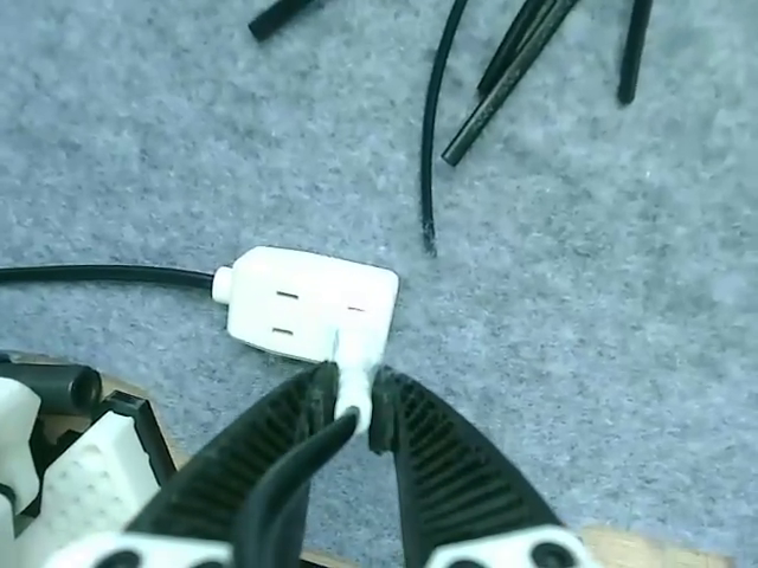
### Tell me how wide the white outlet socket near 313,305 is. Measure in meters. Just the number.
0.03

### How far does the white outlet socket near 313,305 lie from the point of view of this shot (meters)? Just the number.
0.16

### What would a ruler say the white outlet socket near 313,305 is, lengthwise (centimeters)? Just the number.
6

